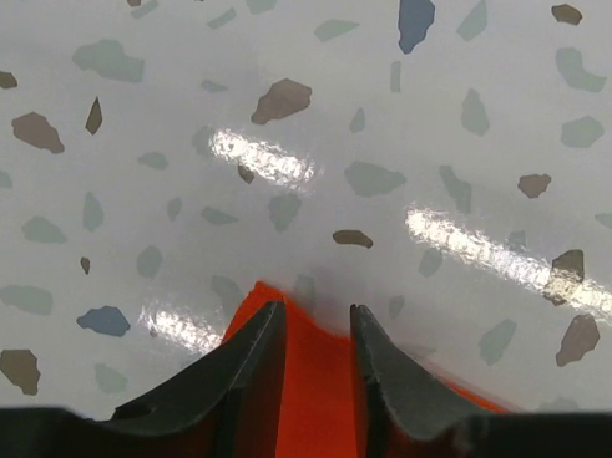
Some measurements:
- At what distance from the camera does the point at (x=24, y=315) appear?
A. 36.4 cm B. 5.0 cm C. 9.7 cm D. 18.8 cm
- D
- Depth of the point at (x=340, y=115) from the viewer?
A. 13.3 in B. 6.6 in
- B
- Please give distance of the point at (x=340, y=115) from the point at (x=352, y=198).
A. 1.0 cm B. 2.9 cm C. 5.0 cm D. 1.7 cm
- B
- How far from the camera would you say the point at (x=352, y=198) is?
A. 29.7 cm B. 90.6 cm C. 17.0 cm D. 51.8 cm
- C
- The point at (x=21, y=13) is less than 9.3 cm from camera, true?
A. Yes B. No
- B
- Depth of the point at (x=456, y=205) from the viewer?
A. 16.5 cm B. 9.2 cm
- A
